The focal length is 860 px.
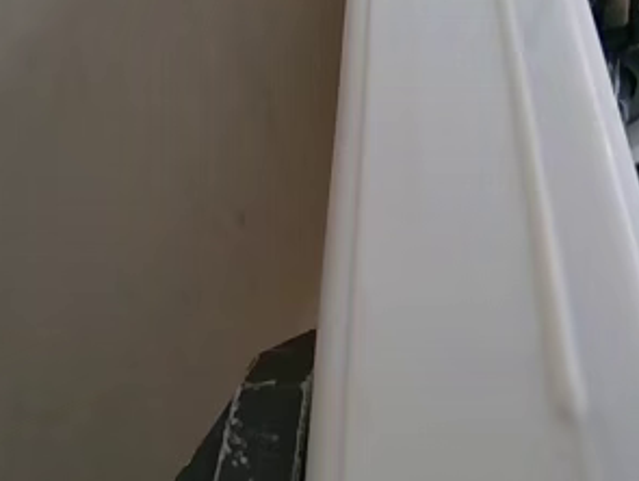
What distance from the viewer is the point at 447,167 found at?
0.072 meters

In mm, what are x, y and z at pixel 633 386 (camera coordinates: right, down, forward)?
(23, 11, 59)

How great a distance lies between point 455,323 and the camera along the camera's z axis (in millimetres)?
63

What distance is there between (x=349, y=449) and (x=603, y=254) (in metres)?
0.025

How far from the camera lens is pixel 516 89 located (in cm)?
7.7

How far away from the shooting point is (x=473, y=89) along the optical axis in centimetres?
7.8

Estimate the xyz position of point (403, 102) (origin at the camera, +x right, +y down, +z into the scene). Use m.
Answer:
(0.008, -0.012, 0.078)

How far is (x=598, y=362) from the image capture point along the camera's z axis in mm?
60

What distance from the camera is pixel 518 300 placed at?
0.064m

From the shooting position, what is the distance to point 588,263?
6.5 cm

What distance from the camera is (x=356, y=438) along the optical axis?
5.9 centimetres

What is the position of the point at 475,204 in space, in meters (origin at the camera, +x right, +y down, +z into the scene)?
(0.013, -0.003, 0.069)

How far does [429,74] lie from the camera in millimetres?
80
